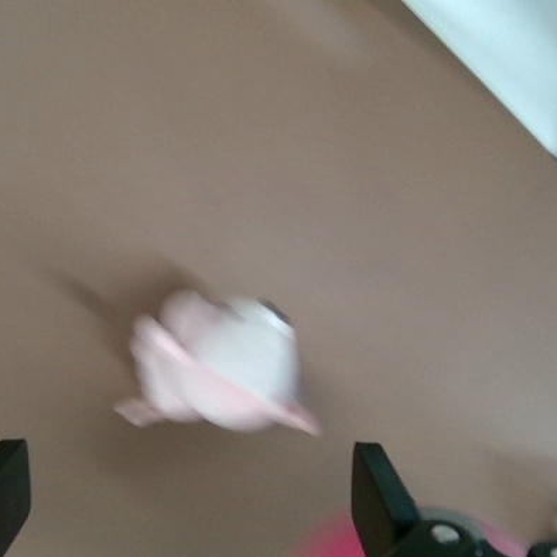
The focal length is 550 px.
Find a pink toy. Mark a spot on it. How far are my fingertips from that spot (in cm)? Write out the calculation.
Where the fingertips would meet: pixel (190, 473), depth ~ 16.4 cm
Pink toy: pixel (215, 365), depth ~ 44.0 cm
Ahead = object depth - fingertip depth = 44.0 - 16.4 = 27.6 cm
Right of the fingertips ~ 0.3 cm
Down from the fingertips ~ 1.7 cm
Total distance = sqrt(ahead**2 + right**2 + down**2) = sqrt(27.6**2 + 0.3**2 + 1.7**2) = 27.7 cm
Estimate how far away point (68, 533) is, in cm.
59.0
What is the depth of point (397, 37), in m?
0.608
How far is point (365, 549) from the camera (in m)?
0.135
